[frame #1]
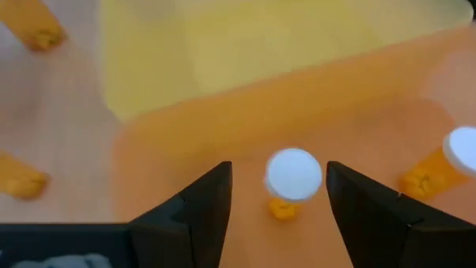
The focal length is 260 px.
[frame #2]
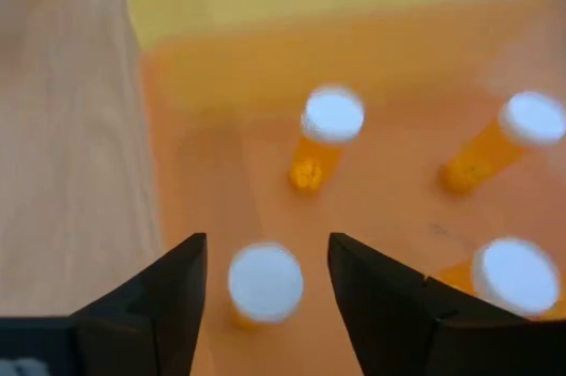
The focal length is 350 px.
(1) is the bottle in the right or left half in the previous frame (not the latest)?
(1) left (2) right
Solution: 1
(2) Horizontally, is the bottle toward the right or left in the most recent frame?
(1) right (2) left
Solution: 1
